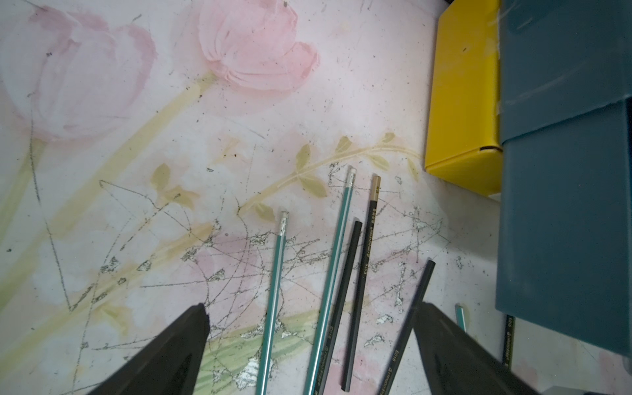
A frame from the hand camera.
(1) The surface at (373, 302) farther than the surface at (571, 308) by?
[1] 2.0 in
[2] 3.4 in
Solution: 2
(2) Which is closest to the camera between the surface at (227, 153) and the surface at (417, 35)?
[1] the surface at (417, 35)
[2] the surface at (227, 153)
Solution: 2
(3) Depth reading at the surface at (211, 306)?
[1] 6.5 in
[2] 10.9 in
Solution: 1
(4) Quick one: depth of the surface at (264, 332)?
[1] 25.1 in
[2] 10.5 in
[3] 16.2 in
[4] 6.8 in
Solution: 4
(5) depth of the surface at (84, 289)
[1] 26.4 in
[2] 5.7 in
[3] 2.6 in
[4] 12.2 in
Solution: 2
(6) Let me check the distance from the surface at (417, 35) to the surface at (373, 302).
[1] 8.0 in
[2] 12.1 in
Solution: 2
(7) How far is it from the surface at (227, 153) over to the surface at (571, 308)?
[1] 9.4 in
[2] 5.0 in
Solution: 1
